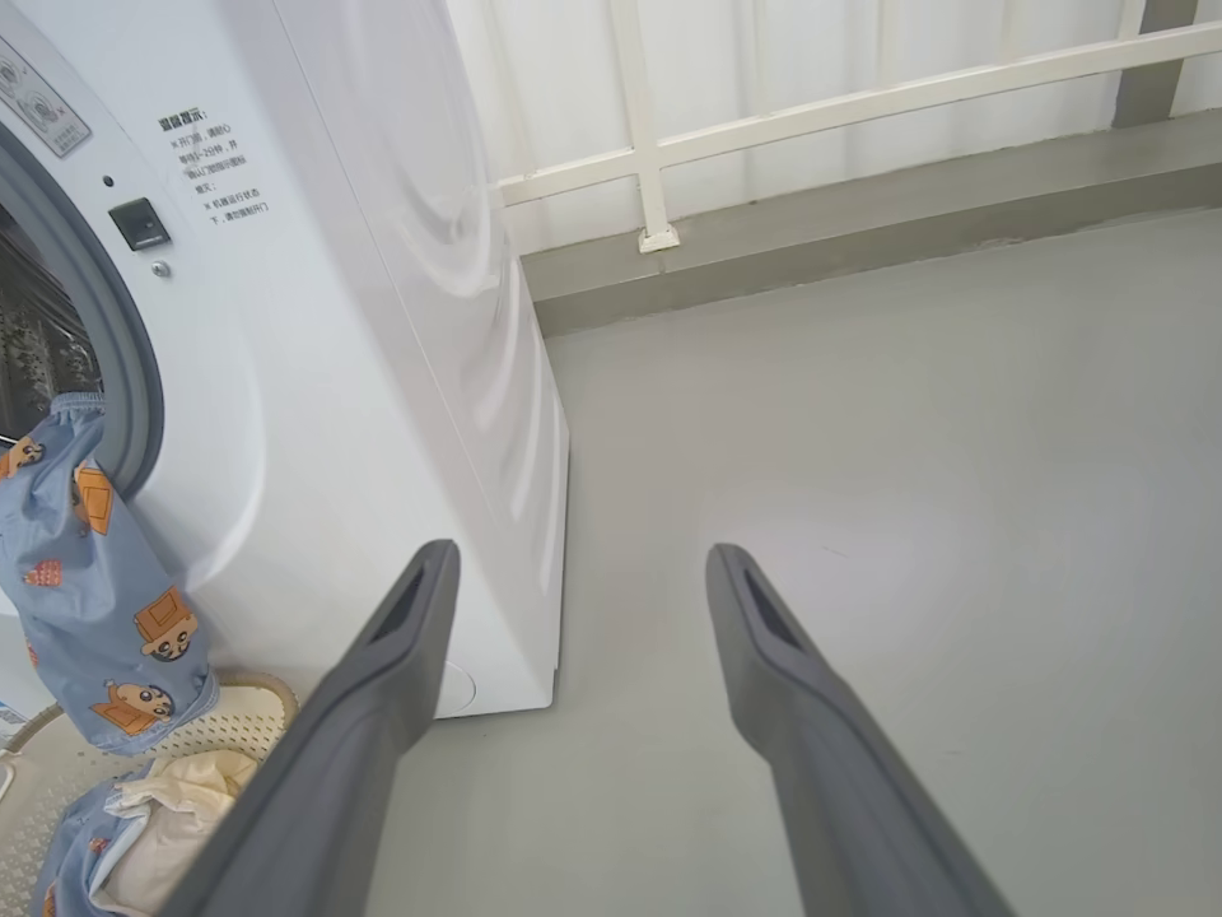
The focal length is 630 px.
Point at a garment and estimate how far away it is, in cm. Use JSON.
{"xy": [113, 628], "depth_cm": 39.4}
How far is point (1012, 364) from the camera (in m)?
0.75
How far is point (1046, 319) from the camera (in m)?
0.80
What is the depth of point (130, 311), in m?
0.33
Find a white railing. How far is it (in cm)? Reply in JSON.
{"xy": [752, 131], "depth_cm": 101.3}
